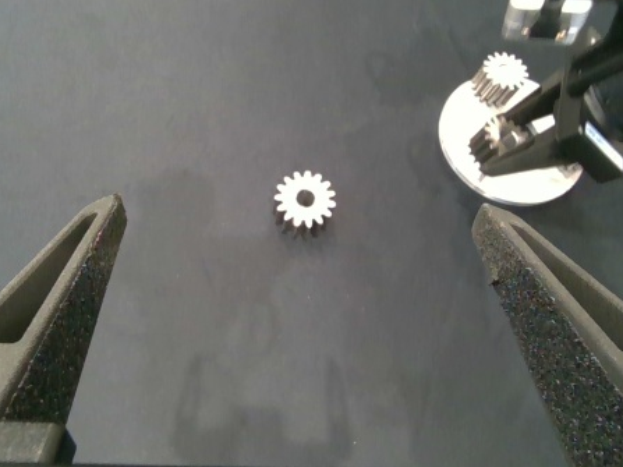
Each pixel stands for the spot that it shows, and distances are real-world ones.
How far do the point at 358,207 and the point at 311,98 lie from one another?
0.121m

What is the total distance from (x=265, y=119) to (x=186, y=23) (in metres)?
0.141

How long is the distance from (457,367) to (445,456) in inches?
2.68

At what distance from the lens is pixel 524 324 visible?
107 mm

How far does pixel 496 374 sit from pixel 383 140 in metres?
0.226

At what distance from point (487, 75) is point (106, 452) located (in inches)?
18.06

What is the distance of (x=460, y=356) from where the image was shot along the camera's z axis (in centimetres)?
38.4

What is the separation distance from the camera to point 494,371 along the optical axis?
0.384 m

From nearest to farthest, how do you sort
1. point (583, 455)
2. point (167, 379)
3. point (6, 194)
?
point (583, 455)
point (167, 379)
point (6, 194)

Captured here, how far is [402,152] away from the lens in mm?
439

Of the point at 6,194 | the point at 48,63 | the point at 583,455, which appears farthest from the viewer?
the point at 48,63

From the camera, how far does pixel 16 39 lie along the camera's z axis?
41.8 cm

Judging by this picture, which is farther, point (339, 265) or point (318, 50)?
point (318, 50)

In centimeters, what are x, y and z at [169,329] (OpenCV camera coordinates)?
(-11.5, 7.8, 35.4)

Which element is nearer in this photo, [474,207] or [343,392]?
[343,392]

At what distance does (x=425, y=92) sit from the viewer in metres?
0.465

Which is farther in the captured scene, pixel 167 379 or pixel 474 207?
pixel 474 207

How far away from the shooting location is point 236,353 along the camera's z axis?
35.7 centimetres

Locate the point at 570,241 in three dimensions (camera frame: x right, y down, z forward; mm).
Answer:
(232, 7, 434)

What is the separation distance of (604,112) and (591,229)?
16.6 centimetres

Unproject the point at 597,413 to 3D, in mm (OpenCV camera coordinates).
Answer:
(49, 31, 84)

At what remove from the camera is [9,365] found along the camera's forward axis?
67 mm

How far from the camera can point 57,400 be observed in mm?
79
